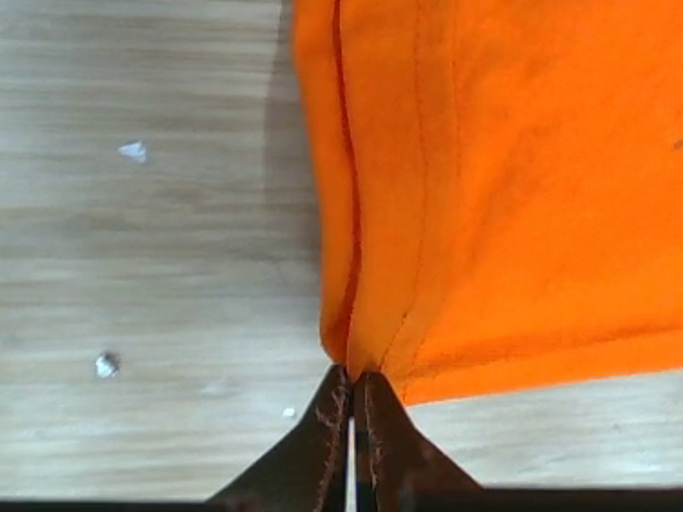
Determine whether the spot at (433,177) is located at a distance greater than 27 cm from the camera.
No.
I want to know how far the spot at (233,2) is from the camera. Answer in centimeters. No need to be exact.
It's 12 cm away.
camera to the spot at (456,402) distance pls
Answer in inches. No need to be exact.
It's roughly 7 in from the lens.
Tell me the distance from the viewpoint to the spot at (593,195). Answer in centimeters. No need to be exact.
Somewhere near 15 cm.
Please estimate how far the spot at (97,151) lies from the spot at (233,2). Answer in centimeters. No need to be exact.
roughly 4 cm
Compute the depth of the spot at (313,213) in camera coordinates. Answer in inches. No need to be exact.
Its depth is about 6 in.
